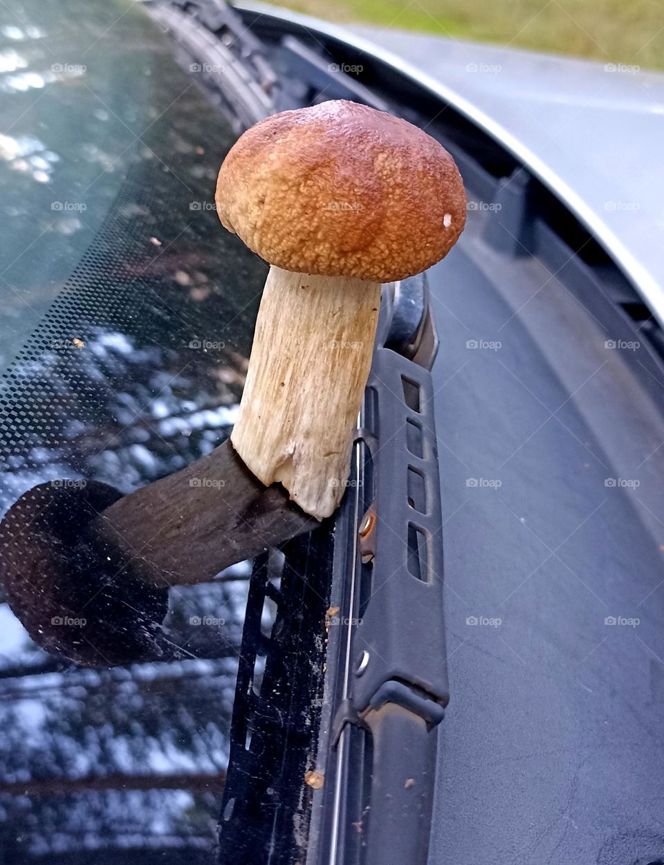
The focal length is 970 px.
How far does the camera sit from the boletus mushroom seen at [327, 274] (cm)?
28.4 cm
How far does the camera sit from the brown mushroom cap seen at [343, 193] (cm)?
26.6 cm
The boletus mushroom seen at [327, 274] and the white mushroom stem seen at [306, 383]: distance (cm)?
4.5 cm
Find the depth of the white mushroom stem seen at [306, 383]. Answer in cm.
31.6 cm
